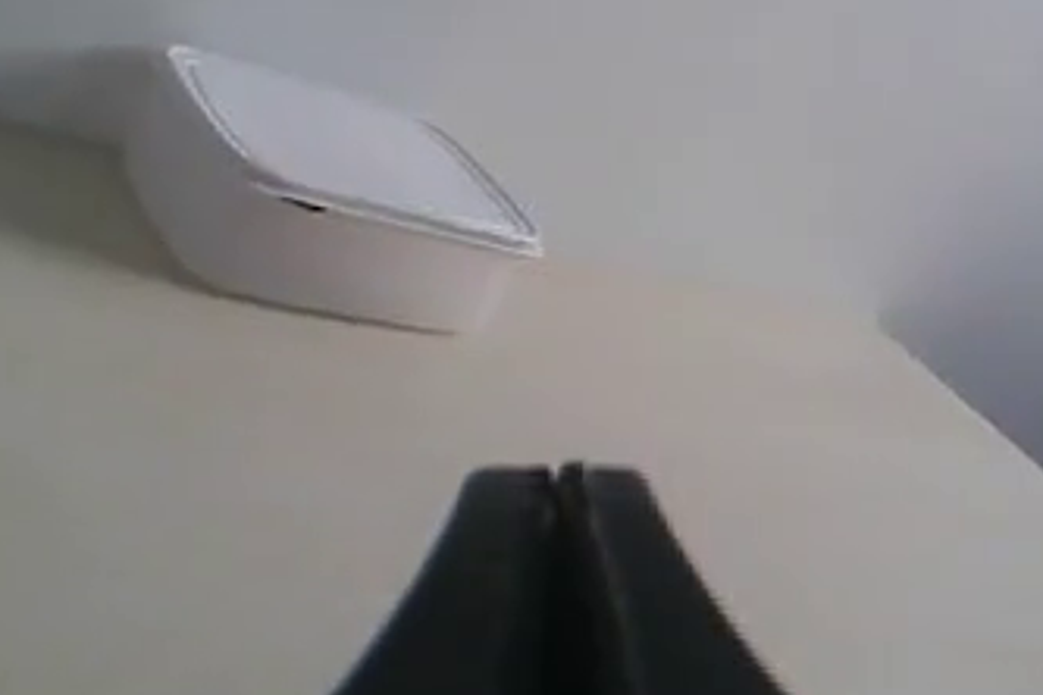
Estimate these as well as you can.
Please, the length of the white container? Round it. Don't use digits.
Nineteen centimetres
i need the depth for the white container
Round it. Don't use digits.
Sixty-seven centimetres
